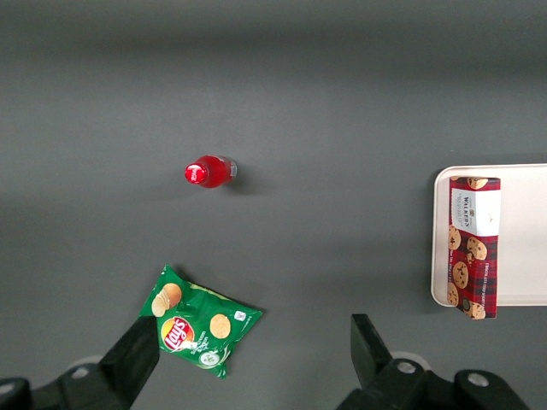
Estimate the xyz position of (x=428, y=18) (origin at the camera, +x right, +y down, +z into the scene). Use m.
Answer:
(0.265, -0.332, 0.571)

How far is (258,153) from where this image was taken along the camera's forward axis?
0.618 meters

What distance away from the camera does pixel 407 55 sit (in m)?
0.582

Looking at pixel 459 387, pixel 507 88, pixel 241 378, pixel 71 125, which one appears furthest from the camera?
pixel 241 378

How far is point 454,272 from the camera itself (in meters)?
0.598

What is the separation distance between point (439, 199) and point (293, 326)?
37.0cm

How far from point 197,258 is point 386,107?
1.494 feet

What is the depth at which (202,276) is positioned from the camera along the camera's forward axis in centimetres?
65.5

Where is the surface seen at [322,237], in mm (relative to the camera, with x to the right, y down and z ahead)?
(89, 54, 633)

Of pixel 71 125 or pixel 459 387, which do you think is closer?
pixel 459 387

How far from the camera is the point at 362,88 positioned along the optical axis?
1.945 ft

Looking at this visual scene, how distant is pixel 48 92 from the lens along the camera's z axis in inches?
24.49

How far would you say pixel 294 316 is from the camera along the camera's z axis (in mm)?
657

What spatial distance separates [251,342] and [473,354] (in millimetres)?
440

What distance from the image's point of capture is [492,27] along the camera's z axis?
0.568 metres

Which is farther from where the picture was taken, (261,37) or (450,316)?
(450,316)

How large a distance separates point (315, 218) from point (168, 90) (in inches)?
14.23

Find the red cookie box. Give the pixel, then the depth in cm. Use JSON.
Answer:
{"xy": [475, 248], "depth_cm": 53.3}
